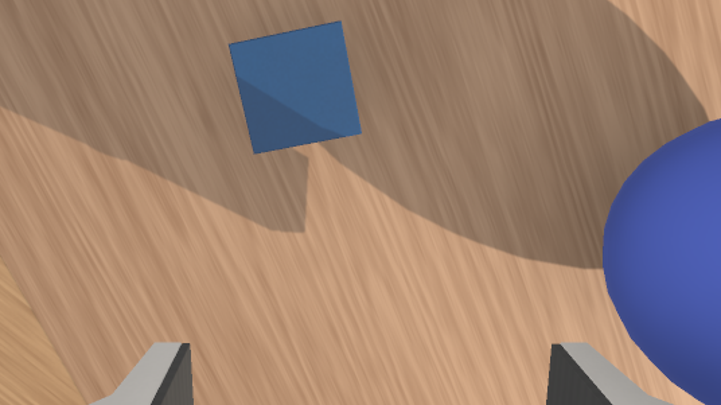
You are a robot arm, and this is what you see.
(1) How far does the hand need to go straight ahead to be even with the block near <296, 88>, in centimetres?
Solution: 1.3
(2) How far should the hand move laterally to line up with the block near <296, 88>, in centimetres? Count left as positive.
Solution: 1.6
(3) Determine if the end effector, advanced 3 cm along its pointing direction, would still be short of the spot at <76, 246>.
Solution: yes
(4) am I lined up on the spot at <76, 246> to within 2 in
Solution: no
